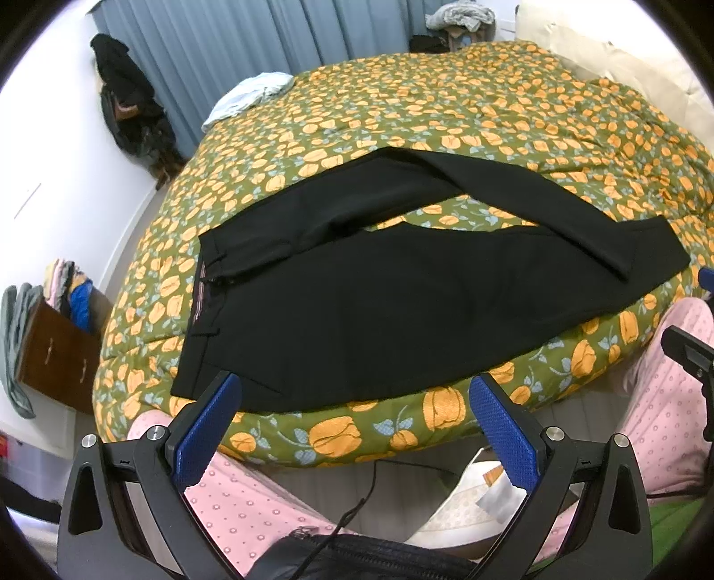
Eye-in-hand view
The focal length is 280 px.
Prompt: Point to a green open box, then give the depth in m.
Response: I don't see a green open box.

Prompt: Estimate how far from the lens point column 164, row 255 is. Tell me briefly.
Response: Depth: 0.528 metres.

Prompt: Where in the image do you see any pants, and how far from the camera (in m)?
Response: column 402, row 304, 0.321 metres

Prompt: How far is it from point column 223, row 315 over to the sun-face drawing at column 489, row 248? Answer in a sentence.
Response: I don't see any sun-face drawing in this image.

